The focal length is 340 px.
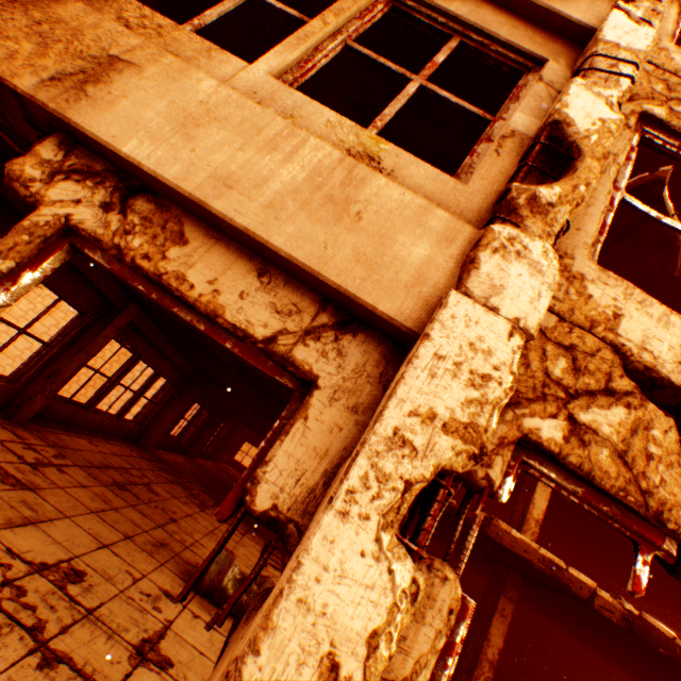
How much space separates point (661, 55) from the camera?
276 cm

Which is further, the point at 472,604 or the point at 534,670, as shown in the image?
the point at 534,670

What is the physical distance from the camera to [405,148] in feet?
14.3

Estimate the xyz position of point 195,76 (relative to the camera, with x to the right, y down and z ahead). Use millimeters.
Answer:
(-761, -1386, 1784)

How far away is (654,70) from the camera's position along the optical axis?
2.70 meters

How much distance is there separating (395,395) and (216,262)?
1000 millimetres

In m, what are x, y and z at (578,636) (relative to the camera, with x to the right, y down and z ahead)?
(8.10, 10.10, 11.60)

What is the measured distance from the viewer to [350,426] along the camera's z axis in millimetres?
1358

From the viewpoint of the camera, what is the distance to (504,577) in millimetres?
7551

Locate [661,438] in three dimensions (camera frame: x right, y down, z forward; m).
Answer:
(1.43, 0.44, 1.52)

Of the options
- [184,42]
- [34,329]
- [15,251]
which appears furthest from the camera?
[34,329]

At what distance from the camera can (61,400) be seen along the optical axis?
6566 millimetres

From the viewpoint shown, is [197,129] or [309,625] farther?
[197,129]

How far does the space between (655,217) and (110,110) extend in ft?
10.5

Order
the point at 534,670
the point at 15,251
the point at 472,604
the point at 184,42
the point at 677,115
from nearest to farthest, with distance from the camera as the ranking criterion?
1. the point at 472,604
2. the point at 15,251
3. the point at 184,42
4. the point at 677,115
5. the point at 534,670

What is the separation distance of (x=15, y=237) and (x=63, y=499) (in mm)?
4083

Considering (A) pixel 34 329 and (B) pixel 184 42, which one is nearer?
(B) pixel 184 42

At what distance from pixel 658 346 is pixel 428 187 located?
141 centimetres

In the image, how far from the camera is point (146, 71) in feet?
5.74

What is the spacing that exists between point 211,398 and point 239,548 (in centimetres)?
784

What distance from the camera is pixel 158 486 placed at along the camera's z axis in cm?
731

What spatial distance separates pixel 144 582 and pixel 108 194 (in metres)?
3.94

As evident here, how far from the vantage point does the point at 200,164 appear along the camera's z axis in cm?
157
